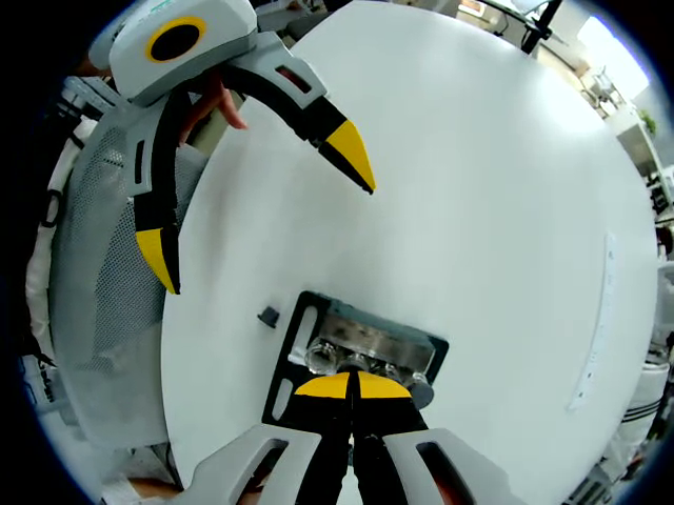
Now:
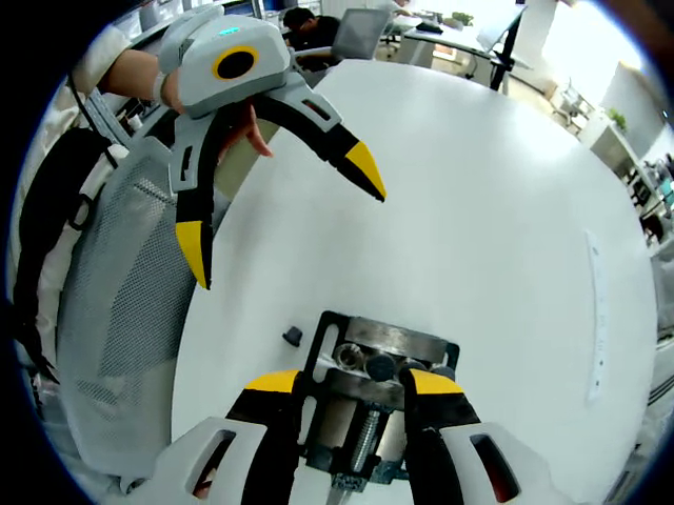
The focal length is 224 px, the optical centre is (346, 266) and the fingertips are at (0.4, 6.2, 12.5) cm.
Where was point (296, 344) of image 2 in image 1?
[272, 325]
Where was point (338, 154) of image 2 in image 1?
[319, 135]
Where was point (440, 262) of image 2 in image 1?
[441, 246]
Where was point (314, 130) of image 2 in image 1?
[290, 106]
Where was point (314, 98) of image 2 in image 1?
[292, 63]
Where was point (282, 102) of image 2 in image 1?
[251, 71]
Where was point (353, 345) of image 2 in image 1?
[326, 345]
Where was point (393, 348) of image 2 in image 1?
[371, 351]
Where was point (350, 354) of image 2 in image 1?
[323, 354]
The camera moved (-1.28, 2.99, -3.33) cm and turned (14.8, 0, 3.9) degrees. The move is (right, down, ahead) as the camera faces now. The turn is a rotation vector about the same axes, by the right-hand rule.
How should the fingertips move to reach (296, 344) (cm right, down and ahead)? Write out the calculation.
Match in image 1: (272, 325)
Lens distortion: small
With the camera's turn undone = (272, 325) rotated by (-14.8, 0, -3.9) degrees = (270, 399)
Shift in y = 399 − 344 = 55 px
Pixels from centre = 399 − 266 = 133 px
Depth = (focal length × move down − pixels from centre × move ahead) ÷ shift = (224 × 2.99 − 133 × (-3.33)) ÷ 55 = (669.76 − (-442.89)) ÷ 55 = 1112.65 ÷ 55 = 20.2 cm
Right of the camera ≈ -4.8 cm
Down from the camera ≈ 7.5 cm
From the fingertips = (right, down, depth) − fingertips = (-4.8, 7.5, 20.2) − (0.4, 6.2, 12.5) = (-5.2, 1.3, 7.7) cm
If I closed now, would that point be between the fingertips? no
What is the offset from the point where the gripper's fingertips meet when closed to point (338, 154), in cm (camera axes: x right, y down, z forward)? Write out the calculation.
Match in image 1: (319, 135)
Lens distortion: too large to triangulate
Depth ≈ 15.3 cm
Right of the camera ≈ -0.6 cm
Down from the camera ≈ -8.4 cm
From the fingertips = (right, down, depth) − fingertips = (-0.6, -8.4, 15.3) − (0.4, 6.2, 12.5) = (-1.0, -14.6, 2.8) cm
If I closed now, would that point be between the fingertips? no
